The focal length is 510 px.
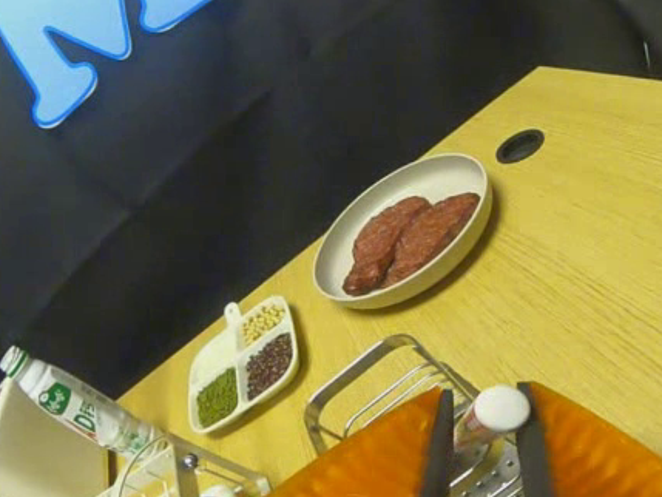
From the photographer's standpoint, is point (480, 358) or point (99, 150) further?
point (99, 150)

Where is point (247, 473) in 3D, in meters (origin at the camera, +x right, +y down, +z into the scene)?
(-0.073, 0.187, 0.336)

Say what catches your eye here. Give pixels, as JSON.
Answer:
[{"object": "wire basket", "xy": [386, 386]}]

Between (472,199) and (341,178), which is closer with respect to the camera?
(472,199)

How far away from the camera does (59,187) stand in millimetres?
652

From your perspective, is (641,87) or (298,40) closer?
(641,87)

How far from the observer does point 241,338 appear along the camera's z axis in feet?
1.68

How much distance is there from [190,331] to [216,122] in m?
0.35

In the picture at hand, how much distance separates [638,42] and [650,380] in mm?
717

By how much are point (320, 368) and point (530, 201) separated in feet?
0.78

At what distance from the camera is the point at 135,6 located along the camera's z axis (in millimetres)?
607

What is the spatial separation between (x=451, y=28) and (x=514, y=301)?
557mm

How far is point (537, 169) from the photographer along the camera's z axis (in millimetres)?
423

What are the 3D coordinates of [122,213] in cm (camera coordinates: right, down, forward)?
(-30.3, -4.6, 68.2)

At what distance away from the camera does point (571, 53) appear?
69.4 centimetres

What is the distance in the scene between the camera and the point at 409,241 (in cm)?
42.6

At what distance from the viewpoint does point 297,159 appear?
0.71 metres

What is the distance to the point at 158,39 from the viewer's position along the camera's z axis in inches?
24.67
